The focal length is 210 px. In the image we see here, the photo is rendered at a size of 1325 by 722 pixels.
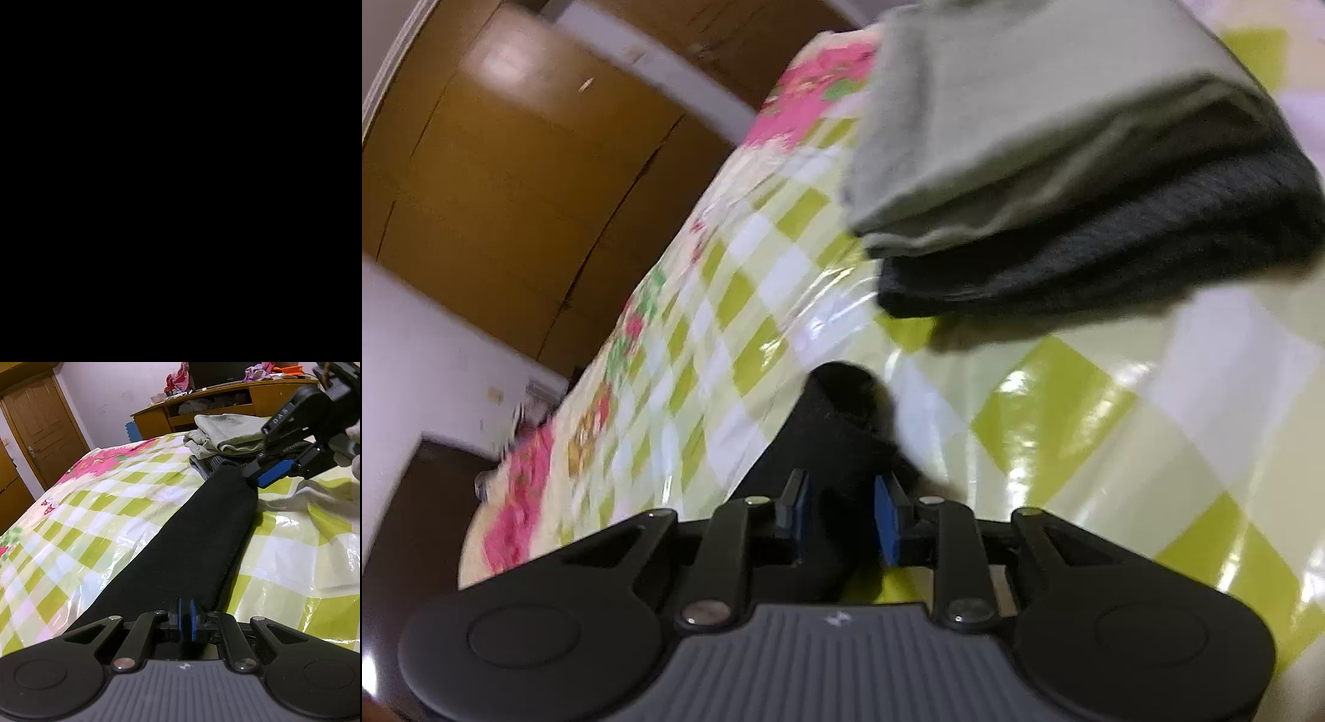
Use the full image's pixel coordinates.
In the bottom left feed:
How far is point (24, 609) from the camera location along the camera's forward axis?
277mm

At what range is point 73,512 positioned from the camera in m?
0.464

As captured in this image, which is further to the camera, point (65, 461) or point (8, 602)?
point (65, 461)

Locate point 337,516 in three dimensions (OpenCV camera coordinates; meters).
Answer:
(0.176, -0.032, 0.184)

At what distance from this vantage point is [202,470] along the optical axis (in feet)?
1.323

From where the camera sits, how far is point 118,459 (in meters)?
0.790

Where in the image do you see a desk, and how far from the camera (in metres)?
[210,398], 1.113 metres

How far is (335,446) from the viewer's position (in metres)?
0.144

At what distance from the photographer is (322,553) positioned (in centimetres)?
16.7

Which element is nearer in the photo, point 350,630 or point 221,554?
point 350,630

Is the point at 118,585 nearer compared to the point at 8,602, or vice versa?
the point at 118,585

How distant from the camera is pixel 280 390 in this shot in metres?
0.738

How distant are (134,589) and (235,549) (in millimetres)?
109

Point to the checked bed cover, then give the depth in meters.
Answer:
(72, 528), 0.413 meters

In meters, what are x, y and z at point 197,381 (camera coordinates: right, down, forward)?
(0.130, -1.277, 1.296)

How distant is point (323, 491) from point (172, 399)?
1.372 meters

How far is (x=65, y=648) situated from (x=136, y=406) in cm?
252.0

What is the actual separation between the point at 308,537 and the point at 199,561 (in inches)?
4.72

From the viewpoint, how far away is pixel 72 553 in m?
0.344
